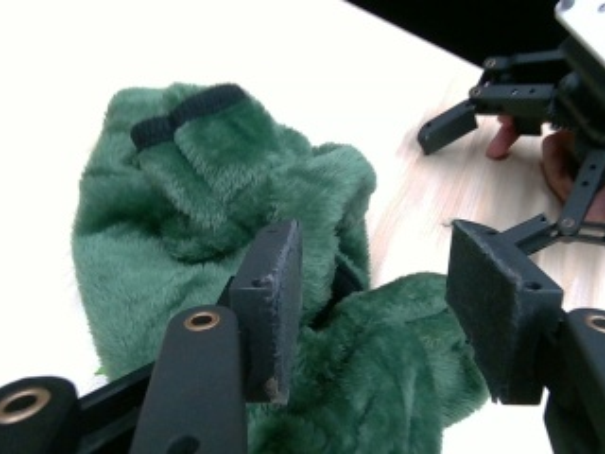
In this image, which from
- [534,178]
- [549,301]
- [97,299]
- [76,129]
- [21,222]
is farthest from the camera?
[534,178]

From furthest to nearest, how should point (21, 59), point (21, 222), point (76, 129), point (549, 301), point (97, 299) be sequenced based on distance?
point (21, 59), point (76, 129), point (21, 222), point (97, 299), point (549, 301)

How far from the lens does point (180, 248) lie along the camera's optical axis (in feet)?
0.534

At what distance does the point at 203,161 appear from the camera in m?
0.154

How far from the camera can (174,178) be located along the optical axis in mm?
155

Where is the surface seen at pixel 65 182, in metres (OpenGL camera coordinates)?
(-0.118, 0.022, -0.217)

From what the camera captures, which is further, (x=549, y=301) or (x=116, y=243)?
(x=116, y=243)

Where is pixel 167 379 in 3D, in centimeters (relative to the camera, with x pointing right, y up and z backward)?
(-1.8, -2.1, -5.8)

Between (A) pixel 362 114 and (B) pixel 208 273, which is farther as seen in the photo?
(A) pixel 362 114

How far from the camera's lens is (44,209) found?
20.6cm

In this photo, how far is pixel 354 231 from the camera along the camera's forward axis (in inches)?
7.36

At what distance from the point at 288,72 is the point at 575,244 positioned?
23.3cm

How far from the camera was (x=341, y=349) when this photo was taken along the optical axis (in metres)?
0.145

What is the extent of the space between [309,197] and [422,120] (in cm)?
19.0

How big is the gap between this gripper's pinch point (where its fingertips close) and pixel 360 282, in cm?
6.6

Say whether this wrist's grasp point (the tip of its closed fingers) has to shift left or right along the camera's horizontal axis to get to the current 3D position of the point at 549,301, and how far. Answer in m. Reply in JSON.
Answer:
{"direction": "right", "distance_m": 0.023}

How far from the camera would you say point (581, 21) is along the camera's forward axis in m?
0.178

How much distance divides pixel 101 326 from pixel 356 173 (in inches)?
4.05

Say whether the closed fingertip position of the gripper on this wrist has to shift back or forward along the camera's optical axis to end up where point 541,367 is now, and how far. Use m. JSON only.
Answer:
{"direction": "back", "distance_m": 0.042}

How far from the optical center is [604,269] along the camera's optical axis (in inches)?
9.81

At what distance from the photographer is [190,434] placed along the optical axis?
49mm

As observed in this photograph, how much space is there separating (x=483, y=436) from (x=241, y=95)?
181mm

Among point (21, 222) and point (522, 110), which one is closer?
point (21, 222)

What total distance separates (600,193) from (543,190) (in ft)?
0.246

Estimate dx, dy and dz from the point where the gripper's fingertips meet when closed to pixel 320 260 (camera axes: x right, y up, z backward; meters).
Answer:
(-0.014, -0.004, -0.031)

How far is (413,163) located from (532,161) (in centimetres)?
10.4

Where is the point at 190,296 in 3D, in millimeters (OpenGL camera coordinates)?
(-40, -25, -152)
